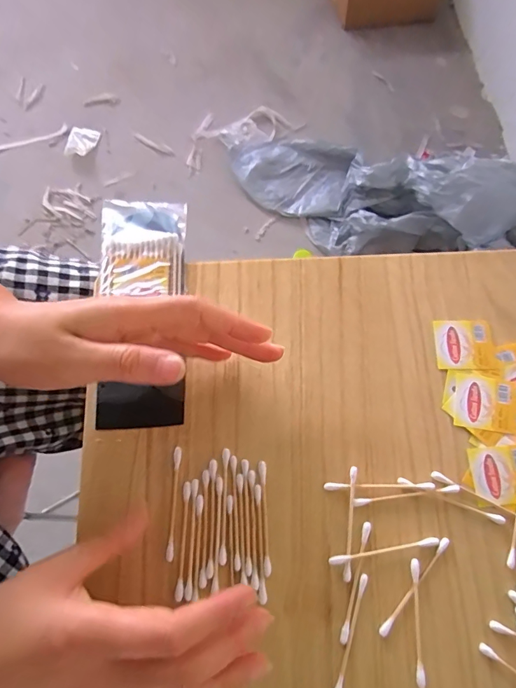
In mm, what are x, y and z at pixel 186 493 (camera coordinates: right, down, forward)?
(-46, 98, 265)

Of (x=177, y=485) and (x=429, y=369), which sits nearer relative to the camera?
(x=177, y=485)

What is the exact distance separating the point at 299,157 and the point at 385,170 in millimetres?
208

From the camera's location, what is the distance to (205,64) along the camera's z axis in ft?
3.914

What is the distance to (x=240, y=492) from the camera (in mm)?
263

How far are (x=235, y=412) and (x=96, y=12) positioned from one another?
1419 mm

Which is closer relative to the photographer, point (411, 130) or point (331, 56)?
point (411, 130)

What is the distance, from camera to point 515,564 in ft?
0.773

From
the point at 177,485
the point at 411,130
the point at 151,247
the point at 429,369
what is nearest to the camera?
the point at 177,485

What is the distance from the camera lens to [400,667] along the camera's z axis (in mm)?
217

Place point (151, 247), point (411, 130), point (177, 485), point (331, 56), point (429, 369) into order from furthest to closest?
point (331, 56)
point (411, 130)
point (151, 247)
point (429, 369)
point (177, 485)

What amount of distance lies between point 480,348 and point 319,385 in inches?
4.73

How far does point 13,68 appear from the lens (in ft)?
4.106

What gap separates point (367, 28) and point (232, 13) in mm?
352

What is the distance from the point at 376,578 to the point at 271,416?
125 millimetres

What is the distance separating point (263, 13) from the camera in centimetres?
125.5

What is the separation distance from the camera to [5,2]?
52.41 inches

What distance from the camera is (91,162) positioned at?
3.632 ft

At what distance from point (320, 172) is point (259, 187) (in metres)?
0.142

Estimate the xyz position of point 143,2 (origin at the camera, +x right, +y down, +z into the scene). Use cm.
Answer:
(-29.8, -89.4, 131.6)

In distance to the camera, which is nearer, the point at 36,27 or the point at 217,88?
the point at 217,88

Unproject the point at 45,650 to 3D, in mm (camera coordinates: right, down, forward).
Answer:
(-94, 136, 175)

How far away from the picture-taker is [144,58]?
4.007 feet
